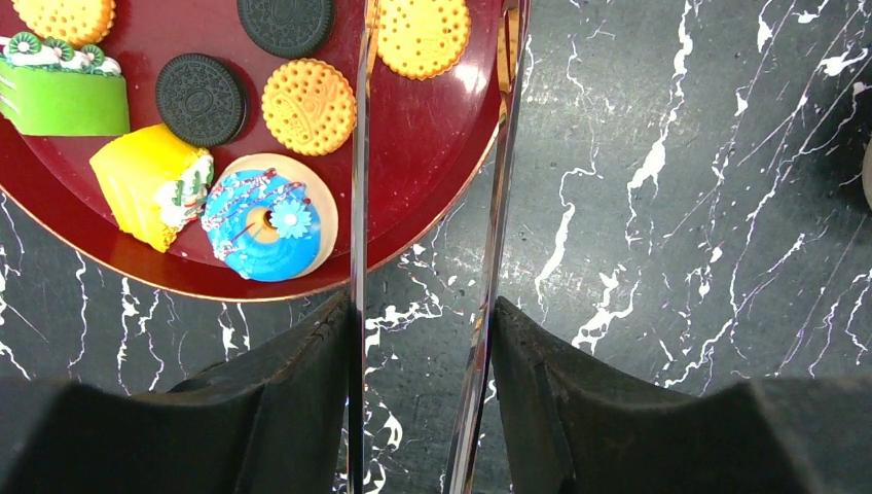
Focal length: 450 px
To check whether a tray fits between them, you run a ruler from the orange biscuit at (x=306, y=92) toward the green cake. Which way in the picture does it point, right or left?
Left.

Where should a robot be, left or right of the blue donut, to push it away from the side edge of the picture it's nearest?
Left.

Which half of the picture (right or left) would you mask so that the blue donut stays visible?
Right.

From the viewpoint of someone facing the lens, which side is the green cake on when compared to the orange biscuit, left or right?
Right.

